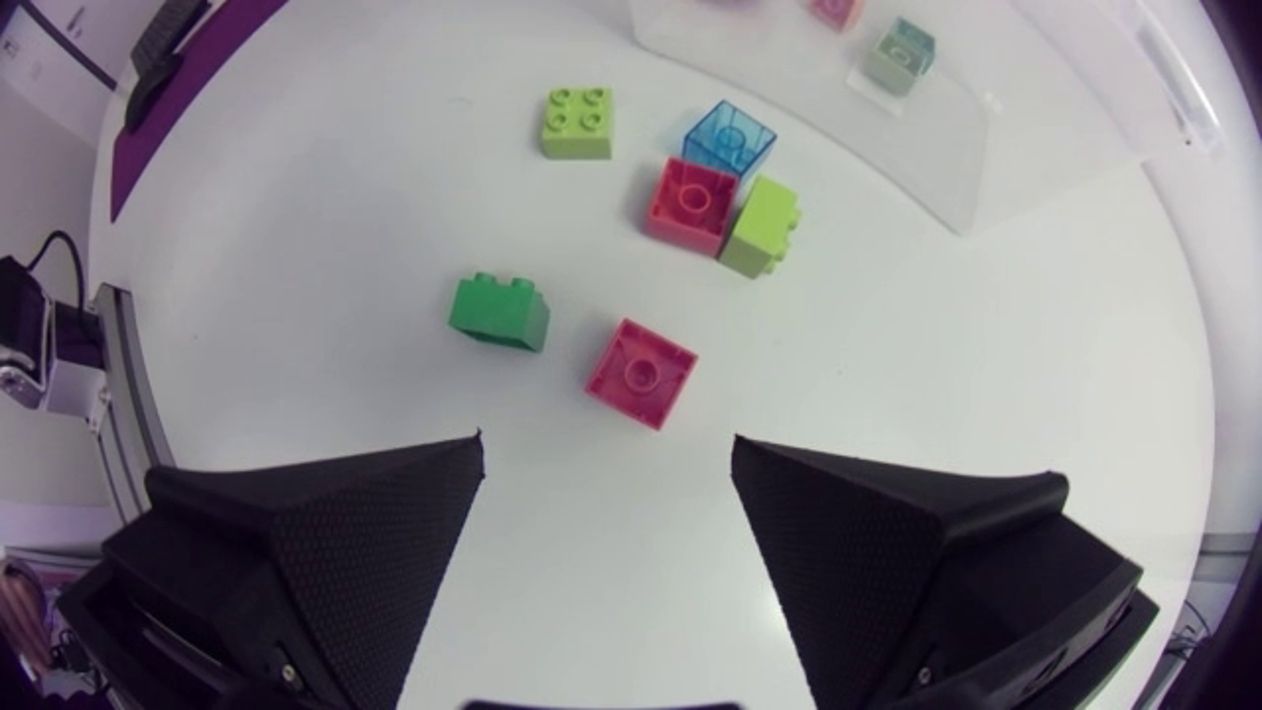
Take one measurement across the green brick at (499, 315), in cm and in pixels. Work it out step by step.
Physical size ≈ 2.4 cm
Opposite edges: (494, 342), (506, 280)
Apparent size = √((506 - 494)² + (342 - 280)²) = 63 px
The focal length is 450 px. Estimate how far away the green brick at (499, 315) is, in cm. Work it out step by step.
Depth = focal length × physical size / apparent size = 450 × 2.4 / 63 = 17.1 cm
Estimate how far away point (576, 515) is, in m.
0.177
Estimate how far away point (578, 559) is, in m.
0.173
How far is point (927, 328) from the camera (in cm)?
18.4
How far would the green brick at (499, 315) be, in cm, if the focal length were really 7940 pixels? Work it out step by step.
Depth = focal length × physical size / apparent size = 7940 × 2.4 / 63 = 302.5 cm
